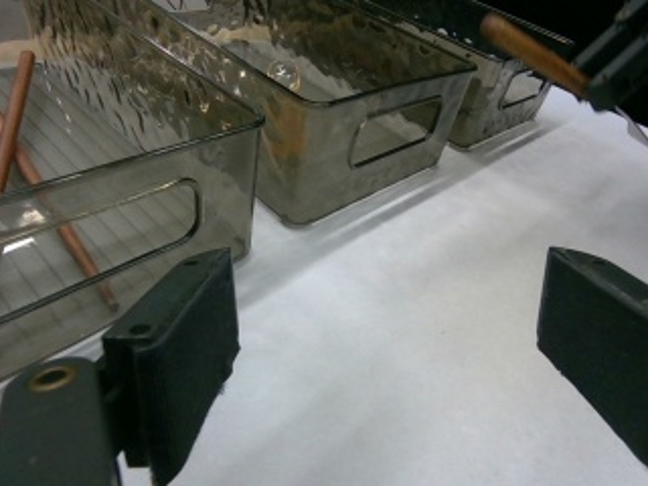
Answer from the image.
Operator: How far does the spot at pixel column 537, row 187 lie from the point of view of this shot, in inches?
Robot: approx. 13.3 in
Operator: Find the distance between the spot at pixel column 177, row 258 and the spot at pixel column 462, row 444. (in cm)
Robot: approx. 13.9 cm
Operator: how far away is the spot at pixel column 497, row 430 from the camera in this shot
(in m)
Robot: approx. 0.178 m
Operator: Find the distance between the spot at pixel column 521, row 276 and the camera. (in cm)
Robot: approx. 25.3 cm
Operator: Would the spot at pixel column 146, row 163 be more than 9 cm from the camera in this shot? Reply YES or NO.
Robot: YES
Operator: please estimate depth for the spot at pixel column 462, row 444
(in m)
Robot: approx. 0.171 m
